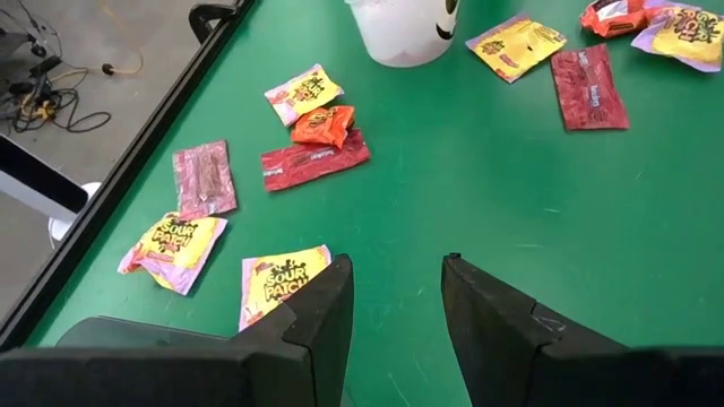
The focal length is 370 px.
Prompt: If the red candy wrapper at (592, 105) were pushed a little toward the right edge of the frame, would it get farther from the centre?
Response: Yes.

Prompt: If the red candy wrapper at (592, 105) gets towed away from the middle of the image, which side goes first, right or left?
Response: Right.

